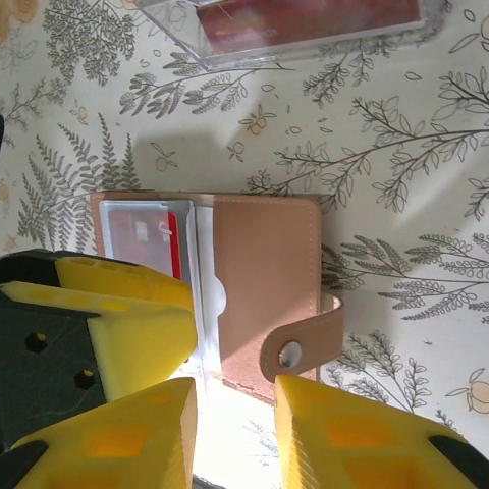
| distance, fingertips to the stitched tan card holder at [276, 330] | 4.6 cm |
